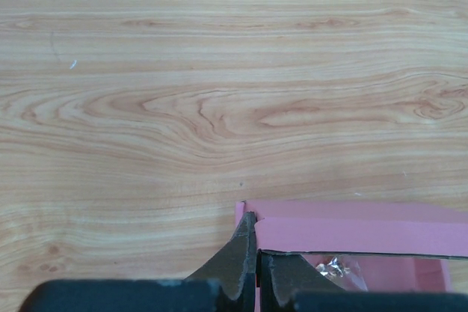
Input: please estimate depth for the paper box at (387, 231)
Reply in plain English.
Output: The camera is 121 mm from the paper box at (387, 231).
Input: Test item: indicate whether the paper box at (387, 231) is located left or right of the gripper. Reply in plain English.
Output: Should be right.
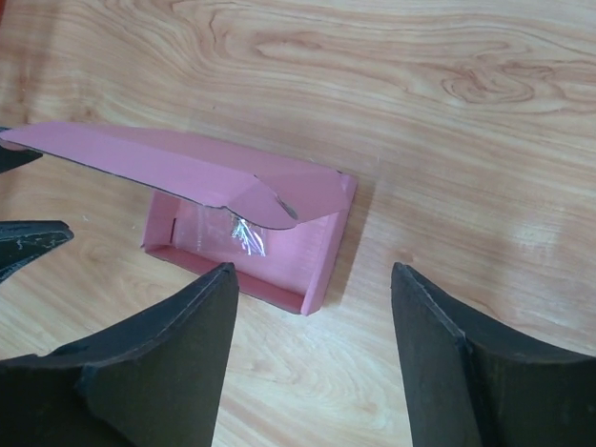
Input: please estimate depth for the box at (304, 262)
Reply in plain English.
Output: The camera is 253 mm from the box at (304, 262).
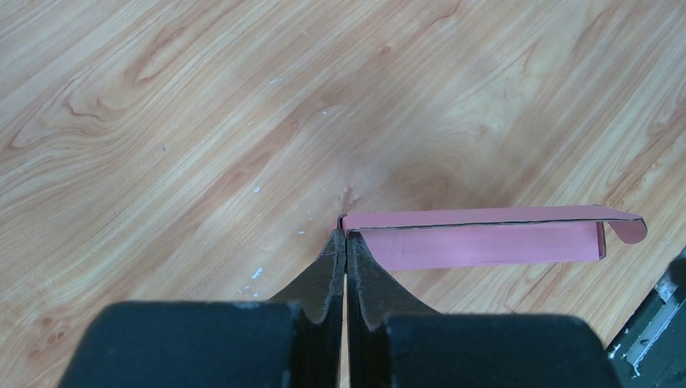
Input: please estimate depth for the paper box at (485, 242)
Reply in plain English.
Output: The camera is 153 mm from the paper box at (485, 242).
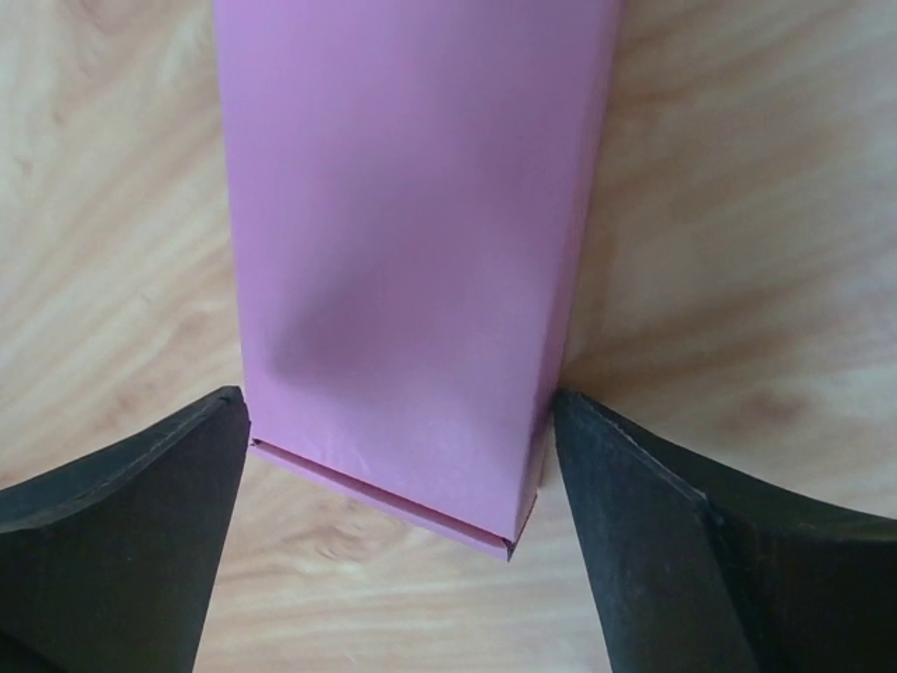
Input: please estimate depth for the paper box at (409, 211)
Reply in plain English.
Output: The camera is 128 mm from the paper box at (409, 211).
